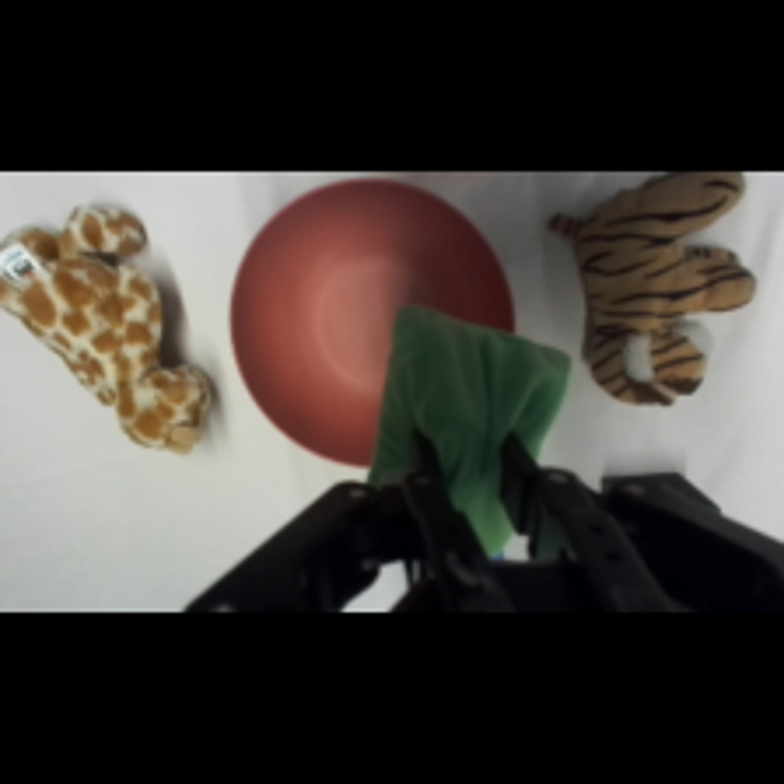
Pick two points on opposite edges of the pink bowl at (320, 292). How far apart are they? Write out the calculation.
Physical span ≈ 17.5 cm
Opposite edges: (255, 402), (458, 214)
Span in pixels = √((458 − 255)² + (402 − 214)²) = 277 px
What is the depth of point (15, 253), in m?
0.279
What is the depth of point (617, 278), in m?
0.246
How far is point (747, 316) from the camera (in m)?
0.285
